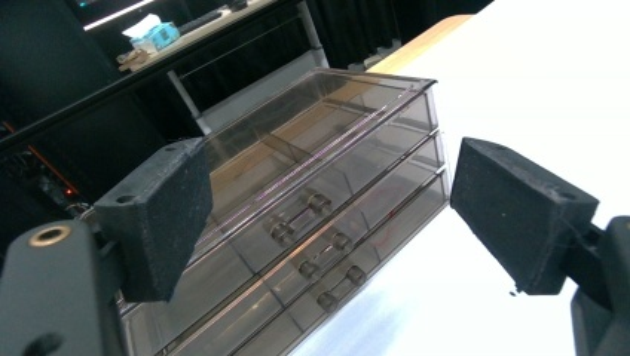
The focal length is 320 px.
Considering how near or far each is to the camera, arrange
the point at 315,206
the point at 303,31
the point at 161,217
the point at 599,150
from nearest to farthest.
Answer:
the point at 161,217 → the point at 315,206 → the point at 599,150 → the point at 303,31

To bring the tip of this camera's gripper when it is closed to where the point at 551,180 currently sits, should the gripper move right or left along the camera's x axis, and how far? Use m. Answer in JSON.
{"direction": "right", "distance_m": 0.051}

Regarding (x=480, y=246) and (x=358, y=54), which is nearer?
(x=480, y=246)

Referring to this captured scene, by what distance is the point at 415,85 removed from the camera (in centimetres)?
20.1

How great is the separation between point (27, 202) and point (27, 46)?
1.842 ft

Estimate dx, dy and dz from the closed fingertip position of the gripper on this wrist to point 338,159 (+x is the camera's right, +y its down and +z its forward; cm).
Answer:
(0.8, -0.6, 7.1)

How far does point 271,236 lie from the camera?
170 millimetres

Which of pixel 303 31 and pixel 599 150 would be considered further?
pixel 303 31

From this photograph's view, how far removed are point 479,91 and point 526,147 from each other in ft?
0.378

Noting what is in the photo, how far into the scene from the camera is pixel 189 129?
1.590 metres

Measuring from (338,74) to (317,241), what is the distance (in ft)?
0.469

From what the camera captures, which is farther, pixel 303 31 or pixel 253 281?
pixel 303 31

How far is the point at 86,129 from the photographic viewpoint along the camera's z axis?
1376 millimetres

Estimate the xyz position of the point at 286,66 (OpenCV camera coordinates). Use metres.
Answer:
(-0.159, -0.607, 1.737)

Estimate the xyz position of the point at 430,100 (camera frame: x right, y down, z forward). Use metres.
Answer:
(0.072, -0.049, 0.201)

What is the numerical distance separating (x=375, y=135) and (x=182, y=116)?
1538 mm

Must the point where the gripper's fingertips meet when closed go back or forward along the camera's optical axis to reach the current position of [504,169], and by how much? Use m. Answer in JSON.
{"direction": "back", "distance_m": 0.027}

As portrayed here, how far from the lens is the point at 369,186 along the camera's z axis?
197 millimetres

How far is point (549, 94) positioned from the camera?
31.5cm

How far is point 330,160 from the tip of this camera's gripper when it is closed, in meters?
0.069

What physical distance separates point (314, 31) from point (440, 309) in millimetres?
1720

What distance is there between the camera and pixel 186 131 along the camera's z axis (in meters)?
1.594

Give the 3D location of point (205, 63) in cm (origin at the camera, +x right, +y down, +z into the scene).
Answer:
(-51.5, -54.3, 151.1)

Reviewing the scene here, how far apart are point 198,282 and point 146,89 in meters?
1.529

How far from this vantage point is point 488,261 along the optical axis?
0.208 m

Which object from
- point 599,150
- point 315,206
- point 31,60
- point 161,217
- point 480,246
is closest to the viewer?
point 161,217

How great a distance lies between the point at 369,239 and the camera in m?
0.214
